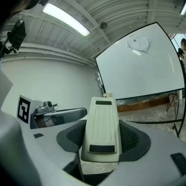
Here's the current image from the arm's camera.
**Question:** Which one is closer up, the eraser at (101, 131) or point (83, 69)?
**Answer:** eraser at (101, 131)

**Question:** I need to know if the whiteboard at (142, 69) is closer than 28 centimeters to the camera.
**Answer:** No.

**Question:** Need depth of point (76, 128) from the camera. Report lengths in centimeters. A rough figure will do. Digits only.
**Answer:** 7

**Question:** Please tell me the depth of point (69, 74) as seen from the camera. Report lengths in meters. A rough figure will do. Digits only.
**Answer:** 2.10

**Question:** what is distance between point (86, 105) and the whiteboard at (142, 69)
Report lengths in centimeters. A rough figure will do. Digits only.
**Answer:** 234

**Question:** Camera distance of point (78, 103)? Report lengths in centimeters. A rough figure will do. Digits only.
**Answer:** 218

